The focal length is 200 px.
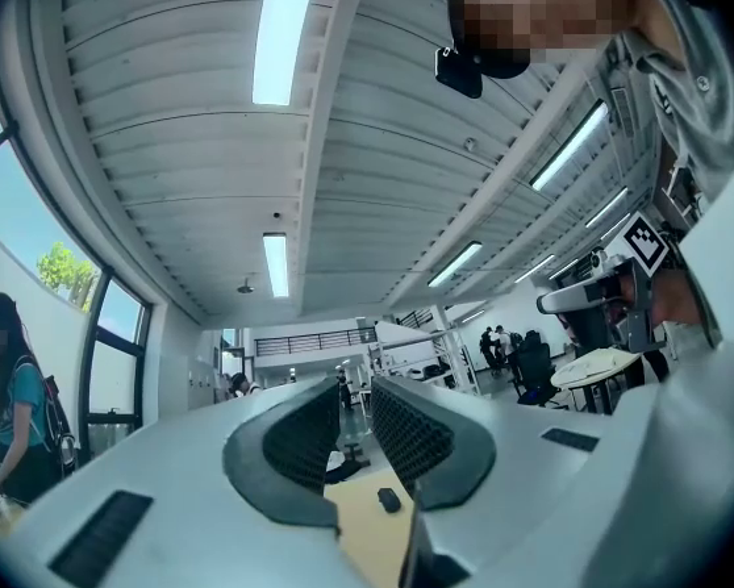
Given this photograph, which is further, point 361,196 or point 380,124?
point 361,196

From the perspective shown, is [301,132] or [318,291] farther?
[318,291]

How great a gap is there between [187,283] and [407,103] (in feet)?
10.451

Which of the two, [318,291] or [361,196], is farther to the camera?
[318,291]

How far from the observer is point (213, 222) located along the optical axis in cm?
149.8

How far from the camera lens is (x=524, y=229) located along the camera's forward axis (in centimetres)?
295.7

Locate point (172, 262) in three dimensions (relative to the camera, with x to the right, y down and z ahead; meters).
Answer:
(-2.266, -0.337, 1.715)

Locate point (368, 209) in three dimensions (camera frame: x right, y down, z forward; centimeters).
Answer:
(2.8, -87.2, 195.5)

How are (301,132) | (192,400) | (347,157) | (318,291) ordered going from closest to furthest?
(301,132) → (347,157) → (192,400) → (318,291)

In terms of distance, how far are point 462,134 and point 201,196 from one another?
229.2cm

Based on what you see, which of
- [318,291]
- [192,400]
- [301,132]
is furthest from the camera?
[318,291]

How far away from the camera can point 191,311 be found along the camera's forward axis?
2.417 metres

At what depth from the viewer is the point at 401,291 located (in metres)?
3.702

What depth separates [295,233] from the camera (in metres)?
1.966

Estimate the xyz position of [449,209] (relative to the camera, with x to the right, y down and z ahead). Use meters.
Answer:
(1.007, -1.005, 2.213)

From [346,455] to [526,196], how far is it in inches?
156.60

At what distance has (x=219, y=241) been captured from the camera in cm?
171.6

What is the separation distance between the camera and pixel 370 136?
49.25 inches

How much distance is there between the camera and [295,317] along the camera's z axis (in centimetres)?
350.9

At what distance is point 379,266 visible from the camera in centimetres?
302.7

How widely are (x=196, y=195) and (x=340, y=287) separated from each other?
2401 mm

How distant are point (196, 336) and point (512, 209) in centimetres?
527.7

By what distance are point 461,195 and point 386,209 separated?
903 millimetres
